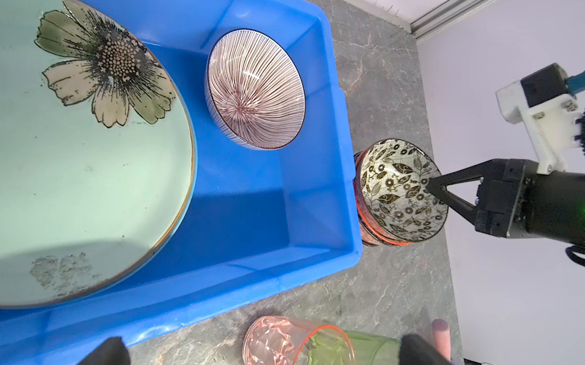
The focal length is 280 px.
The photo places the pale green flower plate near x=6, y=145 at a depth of 16 centimetres.
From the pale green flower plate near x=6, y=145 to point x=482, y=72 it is 74 centimetres.
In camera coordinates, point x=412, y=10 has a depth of 65 centimetres.
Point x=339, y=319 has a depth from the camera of 39 centimetres.
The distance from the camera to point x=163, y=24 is 25 centimetres.
